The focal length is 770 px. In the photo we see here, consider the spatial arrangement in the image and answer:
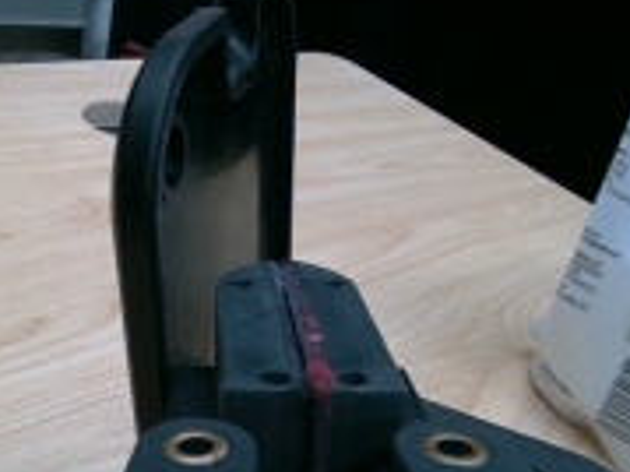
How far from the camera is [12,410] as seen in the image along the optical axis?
0.767 feet

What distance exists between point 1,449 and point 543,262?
30.5 centimetres

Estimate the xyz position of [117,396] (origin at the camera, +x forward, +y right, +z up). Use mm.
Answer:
(254, -68, -55)

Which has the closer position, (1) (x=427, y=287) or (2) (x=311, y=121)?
(1) (x=427, y=287)

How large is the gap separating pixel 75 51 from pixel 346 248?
4.923 ft

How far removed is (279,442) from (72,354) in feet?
0.669

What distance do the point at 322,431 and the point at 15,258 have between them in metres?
0.255

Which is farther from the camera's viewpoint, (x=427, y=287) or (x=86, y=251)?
(x=427, y=287)

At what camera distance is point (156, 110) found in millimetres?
89

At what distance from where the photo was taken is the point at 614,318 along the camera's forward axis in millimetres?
283

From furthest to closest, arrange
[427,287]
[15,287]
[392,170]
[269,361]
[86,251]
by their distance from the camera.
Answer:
[392,170], [427,287], [86,251], [15,287], [269,361]

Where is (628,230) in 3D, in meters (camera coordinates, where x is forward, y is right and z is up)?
(0.277, 0.105, 0.001)

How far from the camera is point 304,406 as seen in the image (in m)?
0.079

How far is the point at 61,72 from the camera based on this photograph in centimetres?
46.9

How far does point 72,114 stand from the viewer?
42.6cm

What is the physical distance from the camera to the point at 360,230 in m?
0.403

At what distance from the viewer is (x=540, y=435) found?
305mm
